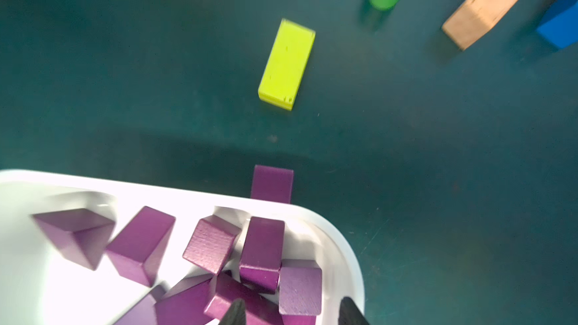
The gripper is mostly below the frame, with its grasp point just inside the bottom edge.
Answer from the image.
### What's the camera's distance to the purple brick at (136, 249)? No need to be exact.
166mm

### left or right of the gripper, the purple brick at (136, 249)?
Left

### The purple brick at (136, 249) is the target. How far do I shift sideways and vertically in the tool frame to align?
114mm to the left, then 24mm down

